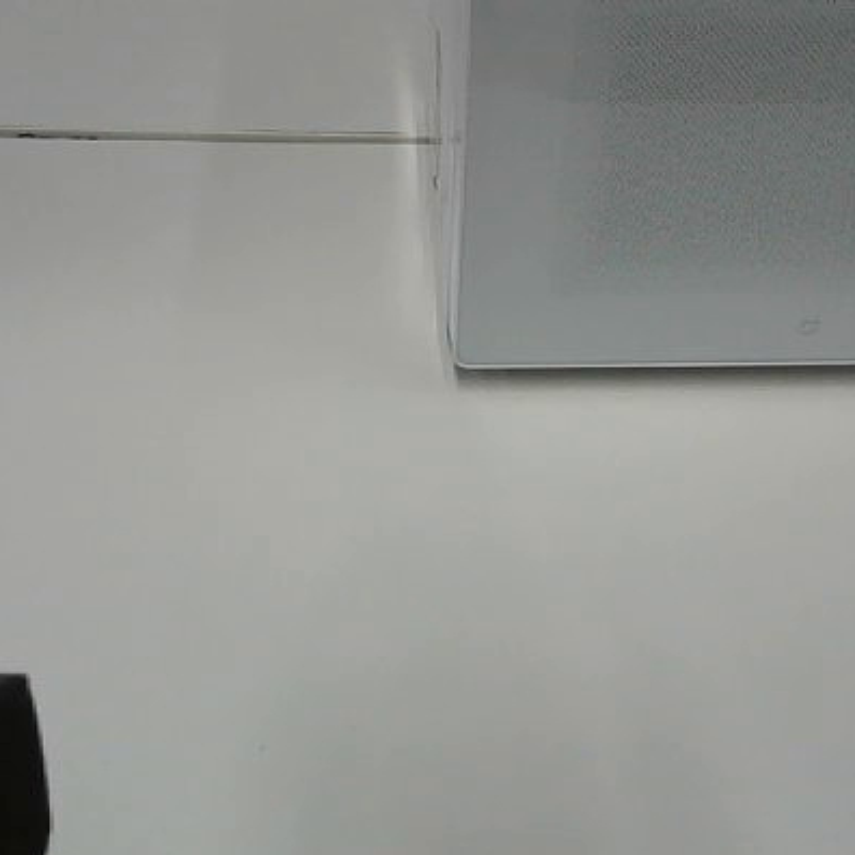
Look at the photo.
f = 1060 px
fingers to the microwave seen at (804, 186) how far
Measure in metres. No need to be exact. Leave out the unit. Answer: 0.39
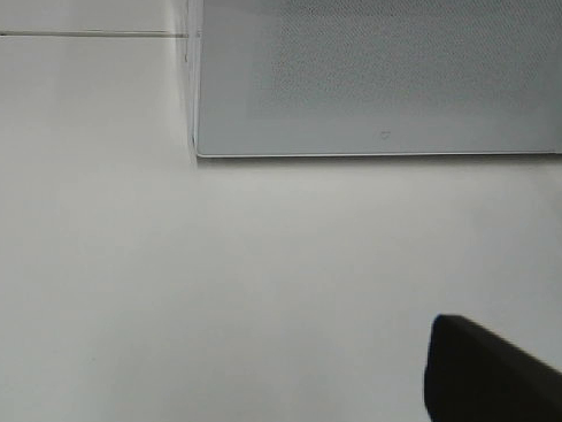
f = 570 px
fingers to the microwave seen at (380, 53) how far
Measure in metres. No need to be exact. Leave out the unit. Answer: 0.39
